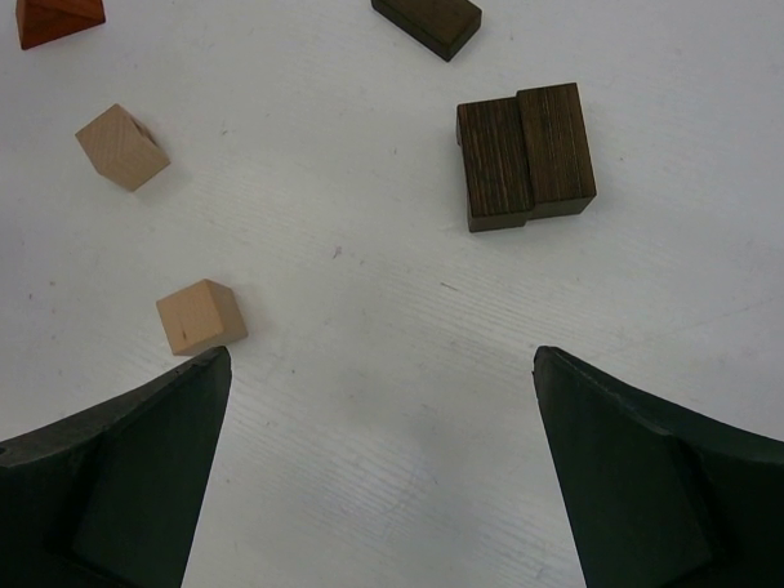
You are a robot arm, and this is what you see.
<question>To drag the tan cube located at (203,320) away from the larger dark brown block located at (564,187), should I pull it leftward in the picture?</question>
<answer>yes</answer>
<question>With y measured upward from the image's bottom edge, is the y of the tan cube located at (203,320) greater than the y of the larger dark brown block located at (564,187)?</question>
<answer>no</answer>
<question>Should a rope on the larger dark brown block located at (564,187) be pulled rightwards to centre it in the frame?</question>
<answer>no</answer>
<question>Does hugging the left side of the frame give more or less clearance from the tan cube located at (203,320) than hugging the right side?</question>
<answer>less</answer>
